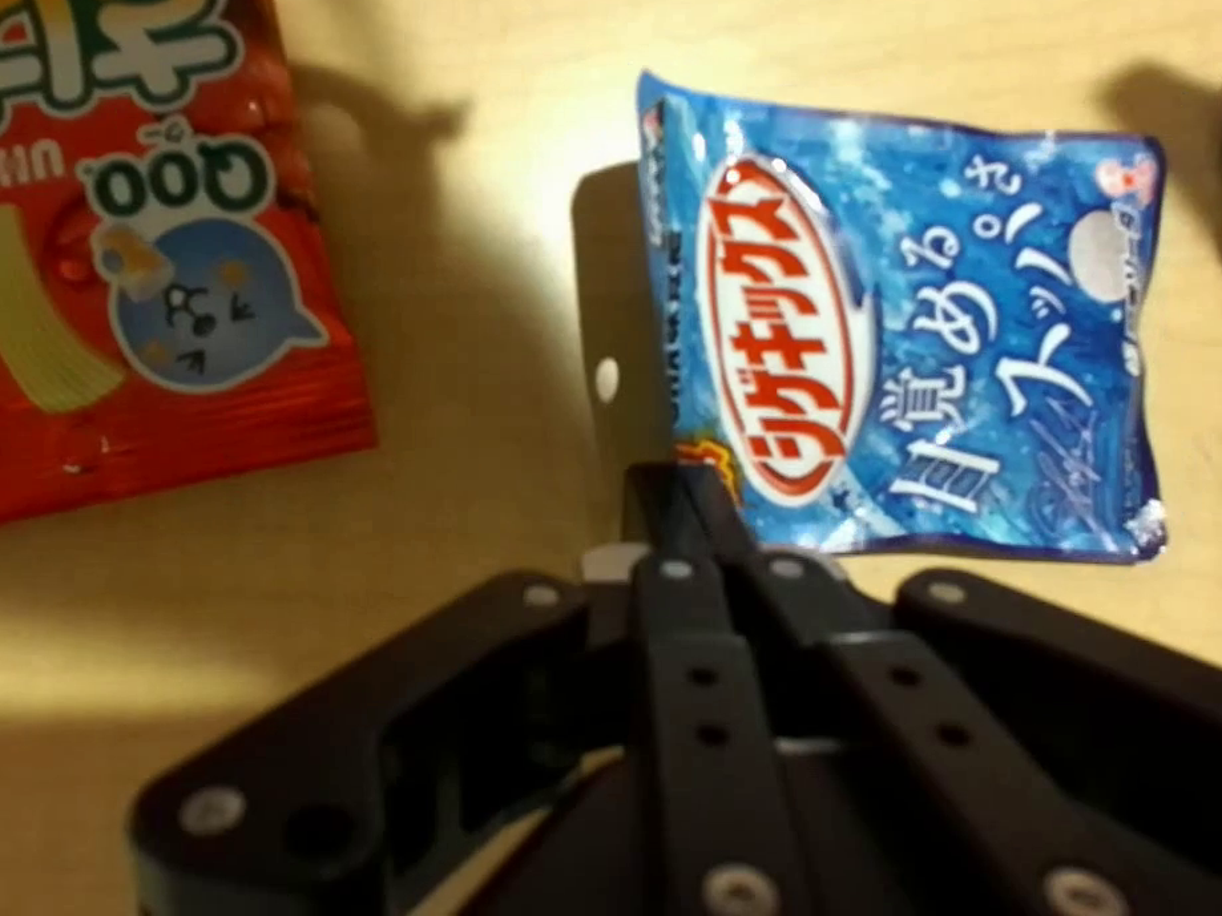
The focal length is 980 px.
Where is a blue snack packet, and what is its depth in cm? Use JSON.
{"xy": [899, 259], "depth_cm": 17.5}
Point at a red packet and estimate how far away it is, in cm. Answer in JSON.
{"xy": [71, 339], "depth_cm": 17.8}
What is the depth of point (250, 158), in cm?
17.9
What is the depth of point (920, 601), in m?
0.12
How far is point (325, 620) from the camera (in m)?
0.19
